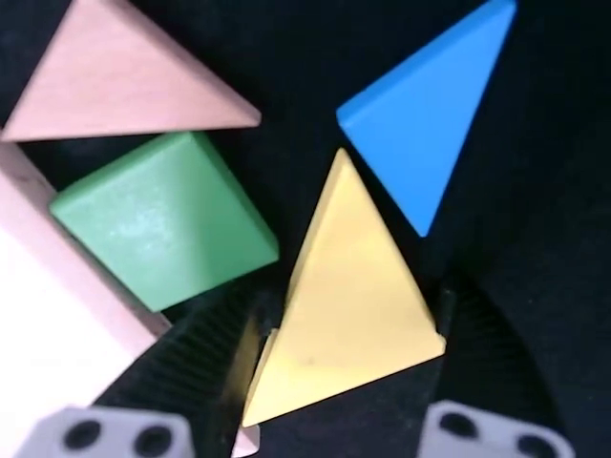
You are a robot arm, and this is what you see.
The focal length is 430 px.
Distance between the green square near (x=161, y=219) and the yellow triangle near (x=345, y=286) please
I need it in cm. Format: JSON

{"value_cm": 4.6}

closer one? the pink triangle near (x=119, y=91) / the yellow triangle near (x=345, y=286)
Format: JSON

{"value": "pink triangle"}

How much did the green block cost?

I can't tell its price from the photo.

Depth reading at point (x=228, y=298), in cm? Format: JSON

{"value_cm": 10.6}

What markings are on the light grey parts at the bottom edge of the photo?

Each one has two dark round spots.

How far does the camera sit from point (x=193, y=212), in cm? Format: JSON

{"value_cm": 8.7}

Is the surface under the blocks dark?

Yes, it's black.

